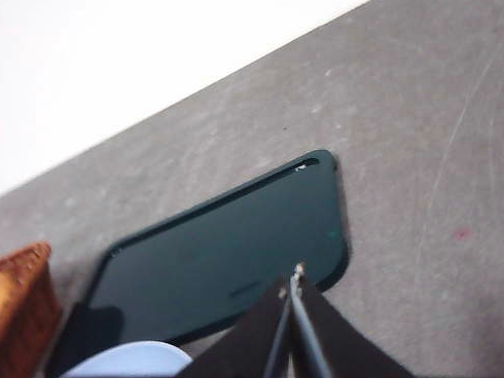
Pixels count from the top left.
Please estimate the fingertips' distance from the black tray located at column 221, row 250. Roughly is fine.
11 inches

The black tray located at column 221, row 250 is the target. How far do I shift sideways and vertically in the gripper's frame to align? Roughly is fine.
left 2 inches / down 4 inches

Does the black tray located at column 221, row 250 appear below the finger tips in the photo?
no

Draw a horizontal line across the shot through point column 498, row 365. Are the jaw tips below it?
no

